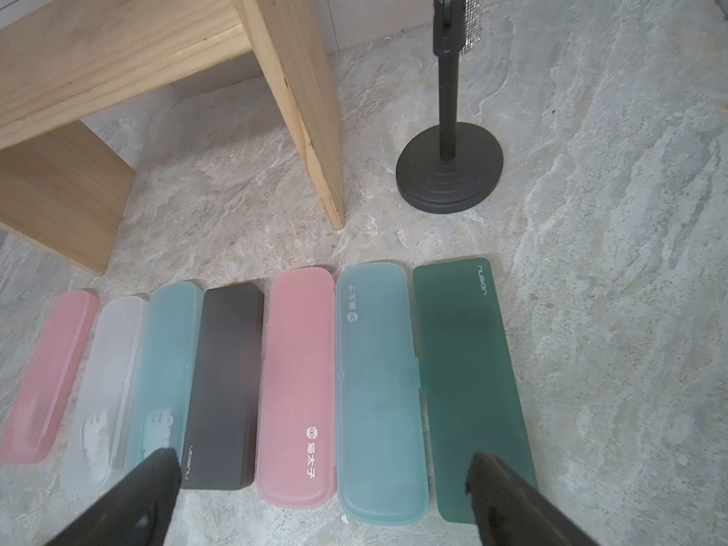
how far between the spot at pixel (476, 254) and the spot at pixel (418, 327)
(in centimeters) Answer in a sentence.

The distance of the spot at pixel (476, 254) from the spot at pixel (418, 327) is about 9.9 cm.

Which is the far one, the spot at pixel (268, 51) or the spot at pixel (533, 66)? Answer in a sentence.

Looking at the spot at pixel (268, 51) and the spot at pixel (533, 66), the one further back is the spot at pixel (533, 66).

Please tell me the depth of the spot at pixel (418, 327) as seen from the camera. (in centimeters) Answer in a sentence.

Looking through the camera, the spot at pixel (418, 327) is about 29.5 cm away.

